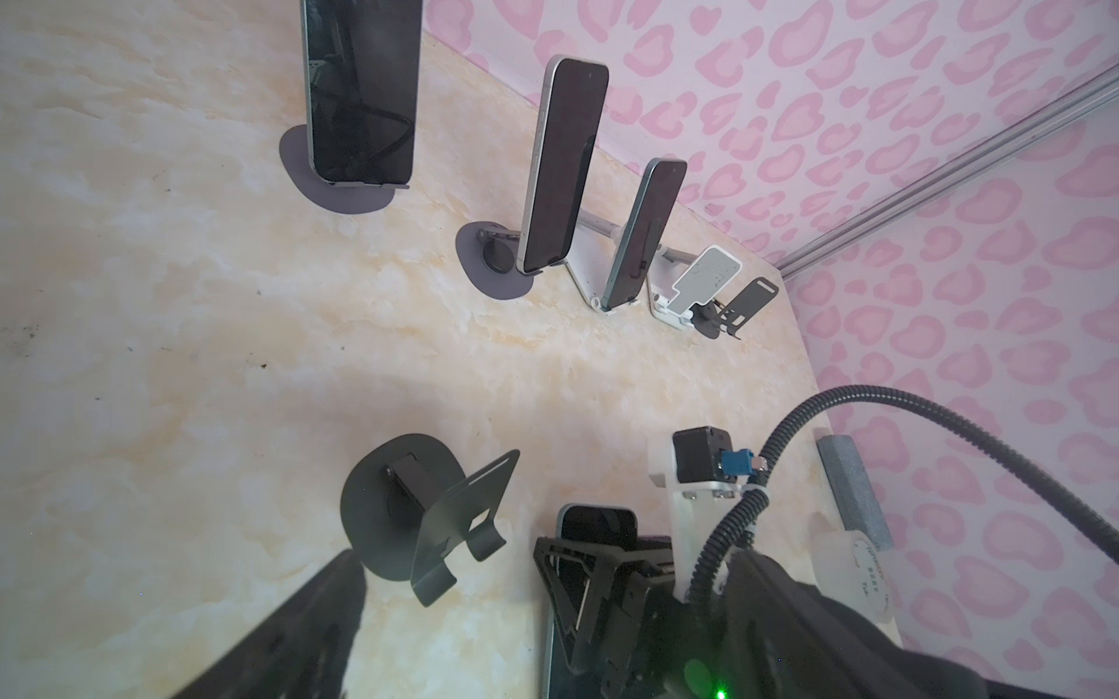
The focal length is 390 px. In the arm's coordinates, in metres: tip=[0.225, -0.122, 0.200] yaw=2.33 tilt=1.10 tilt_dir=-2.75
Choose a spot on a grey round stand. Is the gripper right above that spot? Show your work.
Grey round stand: pixel (344, 200)
Spot straight below the gripper: (359, 578)
Offset right in the picture ~ -0.068 m
Offset up in the picture ~ 0.254 m
Picture right, in the arm's axes = (cos(yaw), sin(yaw)) = (cos(2.33), sin(2.33)) = (-0.688, 0.725)
Picture up, in the arm's axes = (-sin(yaw), cos(yaw)) = (-0.725, -0.688)
Move = offset right * picture right + offset up * picture up = -0.068 * (-0.688, 0.725) + 0.254 * (-0.725, -0.688) = (-0.137, -0.224) m
Goal = tip + move = (0.225, -0.122) + (-0.137, -0.224) = (0.088, -0.346) m
Distance to move = sqrt((-0.137)**2 + (-0.224)**2) = 0.263 m
Lined up (within 0.02 m)? 0.263 >= 0.02, so no
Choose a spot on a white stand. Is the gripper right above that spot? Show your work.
White stand: pixel (685, 278)
Spot straight below the gripper: (359, 578)
Offset right in the picture ~ 0.298 m
Offset up in the picture ~ 0.304 m
Picture right, in the arm's axes = (cos(yaw), sin(yaw)) = (cos(2.33), sin(2.33)) = (-0.688, 0.725)
Picture up, in the arm's axes = (-sin(yaw), cos(yaw)) = (-0.725, -0.688)
Move = offset right * picture right + offset up * picture up = 0.298 * (-0.688, 0.725) + 0.304 * (-0.725, -0.688) = (-0.425, 0.007) m
Goal = tip + move = (0.225, -0.122) + (-0.425, 0.007) = (-0.200, -0.115) m
Distance to move = sqrt((-0.425)**2 + 0.007**2) = 0.425 m
Lined up (within 0.02 m)? 0.425 >= 0.02, so no
